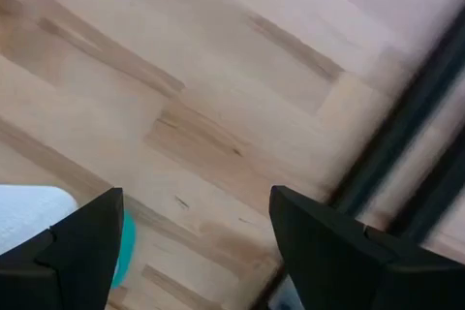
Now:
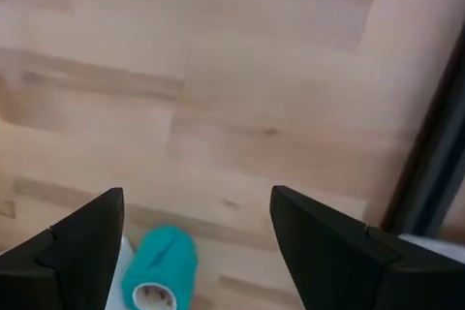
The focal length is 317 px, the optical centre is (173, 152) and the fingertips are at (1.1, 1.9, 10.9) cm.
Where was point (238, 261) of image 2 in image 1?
[168, 255]
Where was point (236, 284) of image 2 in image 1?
[156, 276]
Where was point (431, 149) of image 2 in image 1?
[338, 200]
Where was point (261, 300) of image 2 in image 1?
[172, 297]
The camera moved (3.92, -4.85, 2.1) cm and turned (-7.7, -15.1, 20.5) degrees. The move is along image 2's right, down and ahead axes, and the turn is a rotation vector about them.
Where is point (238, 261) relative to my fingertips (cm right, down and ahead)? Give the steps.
Same point in image 1: (168, 255)
Lens distortion: small
With the camera's turn undone = (168, 255) rotated by (7.7, 15.1, -20.5) degrees = (280, 194)
Shift in y = 194 - 261 = -67 px
Pixels from centre = 194 - 152 = 42 px
Depth = (focal length × move down - pixels from centre × move ahead) / shift = (317 × (-4.85) - 42 × 2.1) / (-67) = (-1537.45 - 88.2) / (-67) = -1625.65 / (-67) = 24.3 cm
Right of the camera = (x - centre x) × depth / focal length = (238 - 173) × 24.3 / 317 = 5.0 cm
Down from the camera = (y - centre y) × depth / focal length = (261 - 152) × 24.3 / 317 = 8.4 cm
From the fingertips = (right, down, depth) - fingertips = (5.0, 8.4, 24.3) - (1.1, 1.9, 10.9) = (3.9, 6.5, 13.4) cm
Would the fingertips close on that exact spot? no
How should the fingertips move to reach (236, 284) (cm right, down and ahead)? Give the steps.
Same point in image 1: (156, 276)
Lens distortion: small
With the camera's turn undone = (156, 276) rotated by (7.7, 15.1, -20.5) degrees = (275, 217)
Shift in y = 217 - 284 = -67 px
Pixels from centre = 217 - 152 = 65 px
Depth = (focal length × move down - pixels from centre × move ahead) / shift = (317 × (-4.85) - 65 × 2.1) / (-67) = (-1537.45 - 136.5) / (-67) = -1673.95 / (-67) = 25.0 cm
Right of the camera = (x - centre x) × depth / focal length = (236 - 173) × 25.0 / 317 = 5.0 cm
Down from the camera = (y - centre y) × depth / focal length = (284 - 152) × 25.0 / 317 = 10.4 cm
From the fingertips = (right, down, depth) - fingertips = (5.0, 10.4, 25.0) - (1.1, 1.9, 10.9) = (3.9, 8.5, 14.1) cm
Would the fingertips close on that exact spot? no
